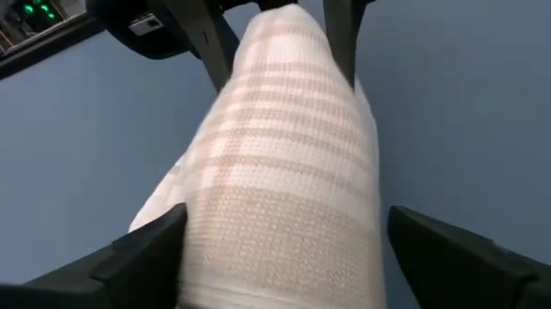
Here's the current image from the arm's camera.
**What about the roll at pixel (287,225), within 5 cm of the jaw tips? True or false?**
True.

